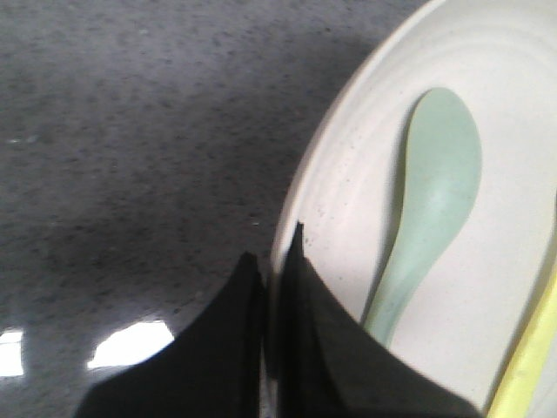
1. Estimate depth: the surface at (219, 372).
About 6.5 centimetres.
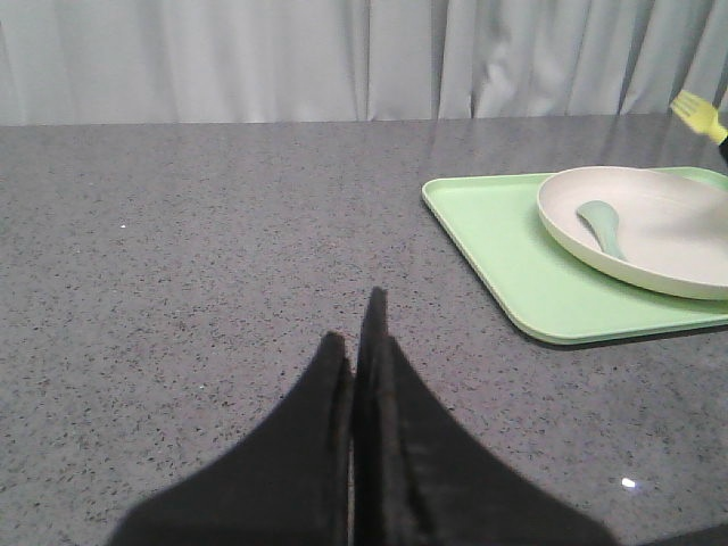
2. Estimate depth: the surface at (440, 303).
About 43.5 centimetres.
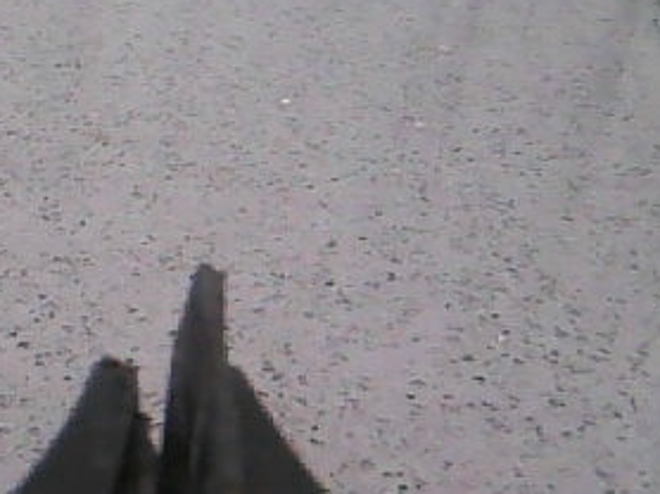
3. Estimate depth: the surface at (319, 198).
About 33.5 centimetres.
